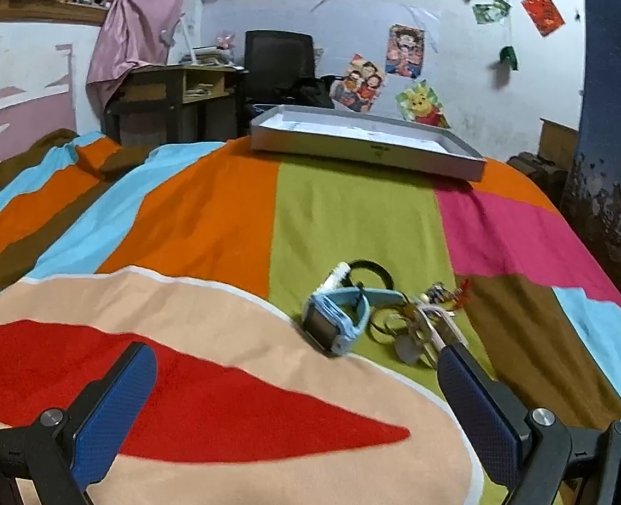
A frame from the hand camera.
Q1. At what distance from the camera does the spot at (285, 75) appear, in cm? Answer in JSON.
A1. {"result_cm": 181.7}

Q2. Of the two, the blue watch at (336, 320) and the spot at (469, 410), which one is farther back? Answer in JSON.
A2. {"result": "blue watch at (336, 320)"}

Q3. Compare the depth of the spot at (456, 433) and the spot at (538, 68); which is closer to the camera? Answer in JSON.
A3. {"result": "spot at (456, 433)"}

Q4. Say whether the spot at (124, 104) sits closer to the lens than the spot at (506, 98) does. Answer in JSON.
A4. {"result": true}

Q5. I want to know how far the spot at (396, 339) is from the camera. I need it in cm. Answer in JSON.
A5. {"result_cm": 29.4}

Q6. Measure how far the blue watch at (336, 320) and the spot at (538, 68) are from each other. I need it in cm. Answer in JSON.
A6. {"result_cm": 267.1}

